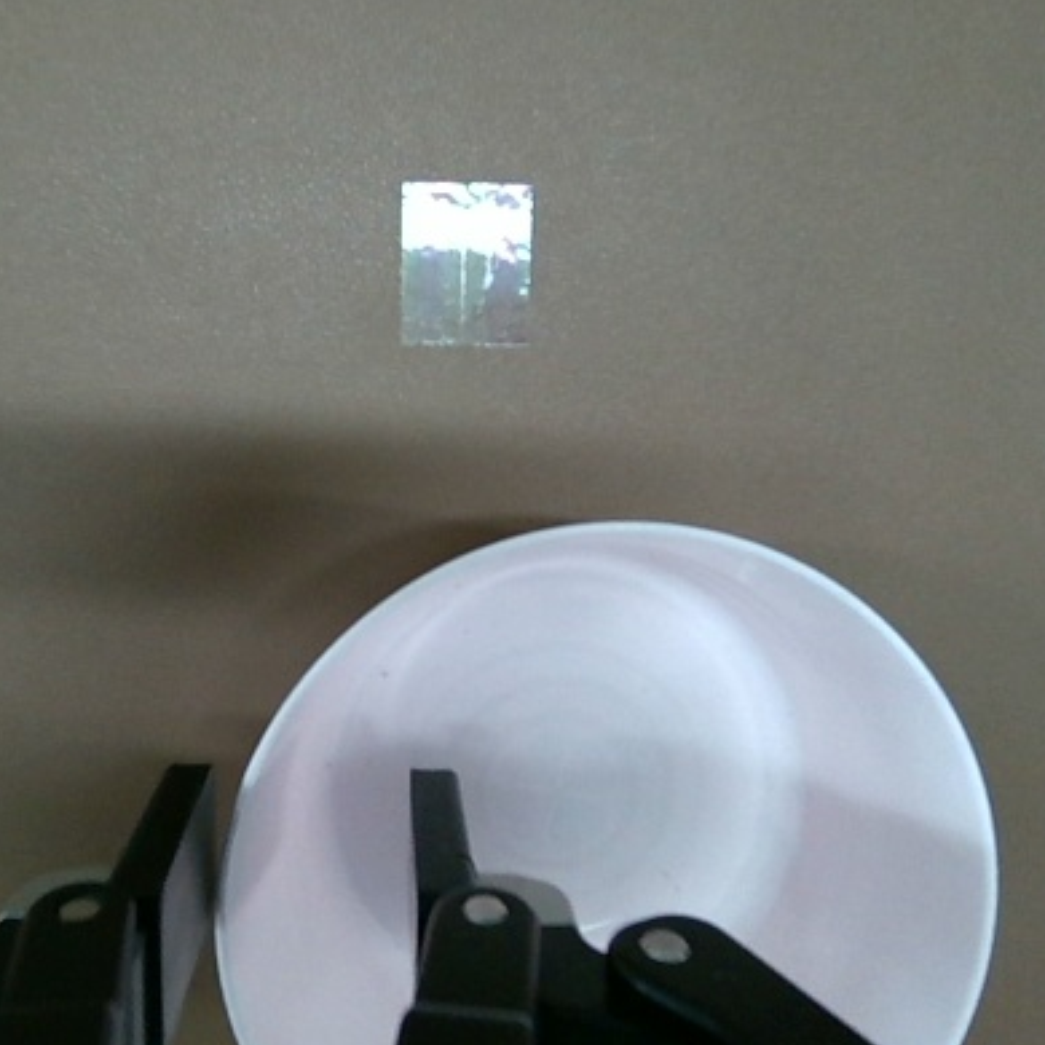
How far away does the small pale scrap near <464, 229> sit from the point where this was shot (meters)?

about 0.192m

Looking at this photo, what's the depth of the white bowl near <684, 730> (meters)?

about 0.185m

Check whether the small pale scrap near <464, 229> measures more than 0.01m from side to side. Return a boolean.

true

